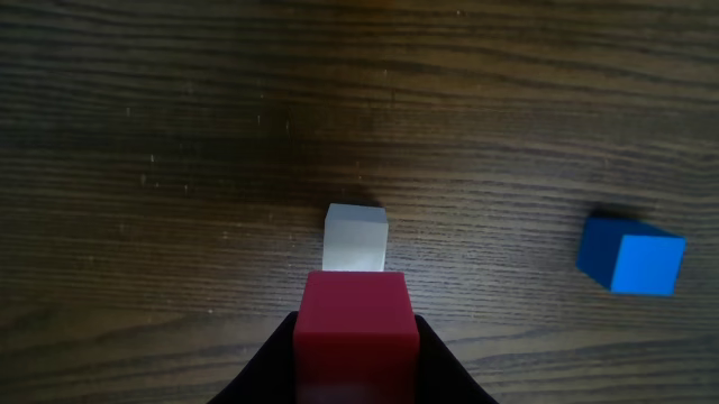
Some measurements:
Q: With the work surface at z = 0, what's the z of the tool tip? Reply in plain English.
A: The tips are 8.3 cm up.
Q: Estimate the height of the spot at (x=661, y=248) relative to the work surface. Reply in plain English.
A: It's 2.7 cm up.
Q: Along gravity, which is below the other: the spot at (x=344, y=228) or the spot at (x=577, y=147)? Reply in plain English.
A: The spot at (x=577, y=147) is lower.
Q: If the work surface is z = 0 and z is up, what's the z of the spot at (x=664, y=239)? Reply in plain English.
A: Its height is 2.7 cm.
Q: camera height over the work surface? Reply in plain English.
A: It's 16.9 cm up.
